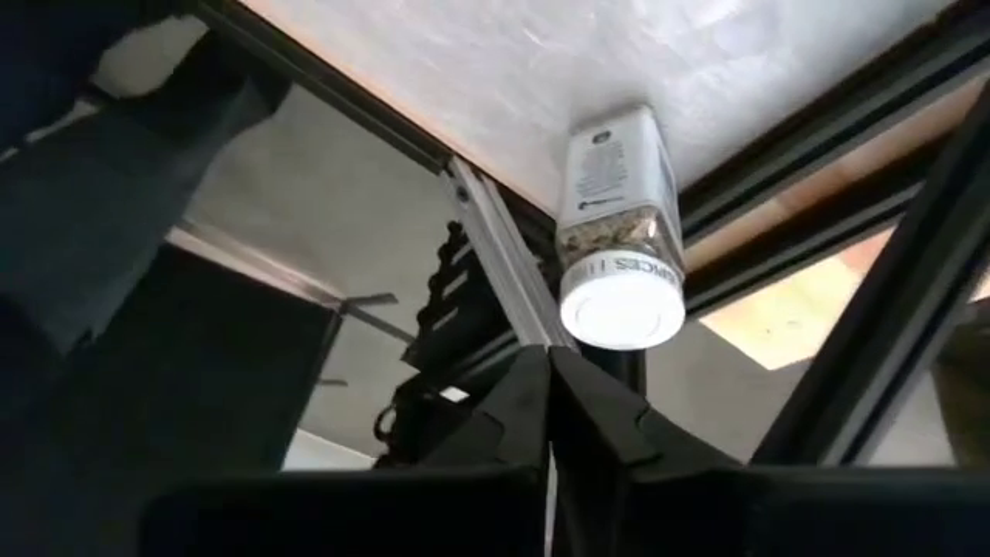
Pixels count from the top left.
Query: Before I do anything, I need to know how wide the white-capped jar is. Answer in a sentence.
Result: A gripper closing on the white-capped jar needs an opening of about 0.050 m.
Query: How far from the camera would you say the white-capped jar is? Answer in a sentence.
Result: The camera sees the white-capped jar at a depth of 0.180 m.
